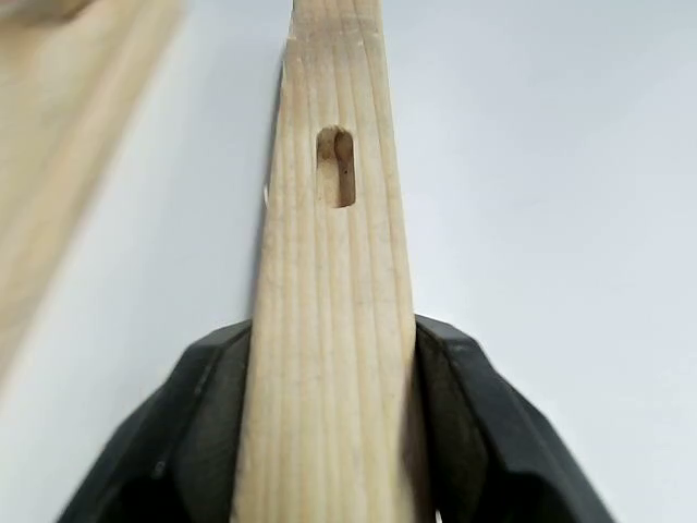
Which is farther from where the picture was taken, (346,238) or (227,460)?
(346,238)

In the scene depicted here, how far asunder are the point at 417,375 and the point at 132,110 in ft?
0.572

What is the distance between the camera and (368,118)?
112 millimetres

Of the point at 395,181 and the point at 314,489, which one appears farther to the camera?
the point at 395,181

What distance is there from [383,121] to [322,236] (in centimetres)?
4.9

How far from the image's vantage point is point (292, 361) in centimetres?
7.8

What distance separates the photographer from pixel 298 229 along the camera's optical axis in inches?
3.75

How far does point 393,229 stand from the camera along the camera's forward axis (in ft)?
0.307

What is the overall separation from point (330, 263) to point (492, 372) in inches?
1.86

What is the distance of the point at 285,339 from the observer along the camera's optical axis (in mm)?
80

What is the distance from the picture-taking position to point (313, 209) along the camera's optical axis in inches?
3.86

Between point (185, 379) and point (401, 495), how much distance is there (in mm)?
48

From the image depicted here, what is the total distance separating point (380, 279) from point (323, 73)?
0.087 m

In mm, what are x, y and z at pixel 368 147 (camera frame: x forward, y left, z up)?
(107, -7, 44)

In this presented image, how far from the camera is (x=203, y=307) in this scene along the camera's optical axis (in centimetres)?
11.5

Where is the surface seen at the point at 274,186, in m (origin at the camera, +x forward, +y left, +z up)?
(0.103, 0.022, 0.031)

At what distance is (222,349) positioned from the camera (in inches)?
2.79

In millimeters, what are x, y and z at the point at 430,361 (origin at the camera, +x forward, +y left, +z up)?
(74, -19, -17)

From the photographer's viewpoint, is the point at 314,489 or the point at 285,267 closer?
the point at 314,489

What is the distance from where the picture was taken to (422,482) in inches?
2.66
